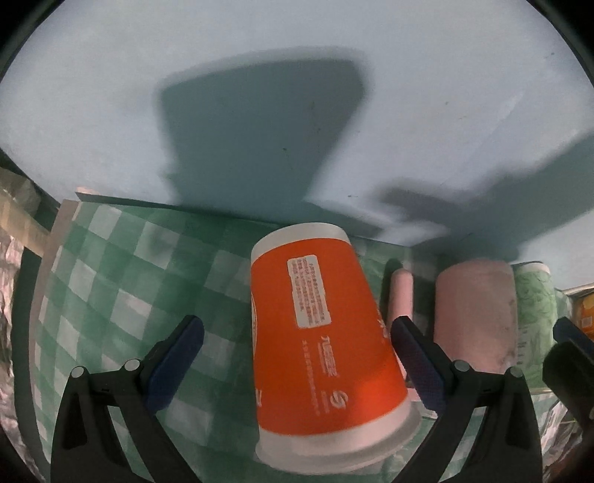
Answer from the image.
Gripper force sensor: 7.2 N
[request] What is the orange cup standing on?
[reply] The orange cup is on a green and white checked surface.
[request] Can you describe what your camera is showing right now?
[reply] I see my gripper's dark fingers around an upside-down paper cup on a checked surface, with a few other items to the right and a pale wall behind.
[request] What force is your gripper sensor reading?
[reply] 7.2 N
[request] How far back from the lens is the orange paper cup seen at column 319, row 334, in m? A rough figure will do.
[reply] 0.08 metres
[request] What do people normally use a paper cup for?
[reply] Holding drinks
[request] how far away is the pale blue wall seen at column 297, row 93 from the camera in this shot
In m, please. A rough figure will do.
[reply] 0.07 metres
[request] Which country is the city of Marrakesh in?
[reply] Morocco
